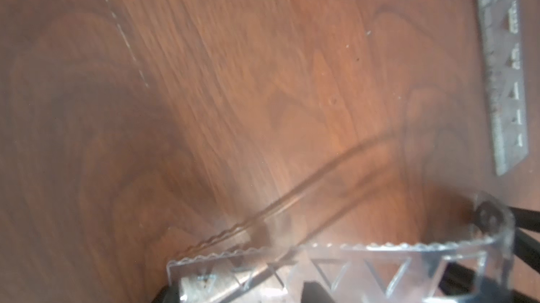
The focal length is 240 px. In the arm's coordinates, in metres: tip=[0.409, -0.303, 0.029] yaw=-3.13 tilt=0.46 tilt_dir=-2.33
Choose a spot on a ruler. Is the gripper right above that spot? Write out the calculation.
Ruler: pixel (504, 72)
Spot straight below the gripper: (237, 273)
Offset right in the image ≈ 0.162 m
Offset up in the image ≈ 0.085 m
Image right, in the arm's axes = (cos(yaw), sin(yaw)) = (cos(-3.13), sin(-3.13)) = (-1.000, -0.012)
Image up, in the arm's axes = (-sin(yaw), cos(yaw)) = (0.012, -1.000)
Move = offset right · image right + offset up · image up = 0.162 · (-1.000, -0.012) + 0.085 · (0.012, -1.000) = (-0.161, -0.087) m
New position = tip + move = (0.409, -0.303) + (-0.161, -0.087) = (0.248, -0.390) m
Length of the move = √((-0.161)² + (-0.087)²) = 0.183 m
Lined up (within 0.02 m)? 0.183 ≥ 0.02, so no
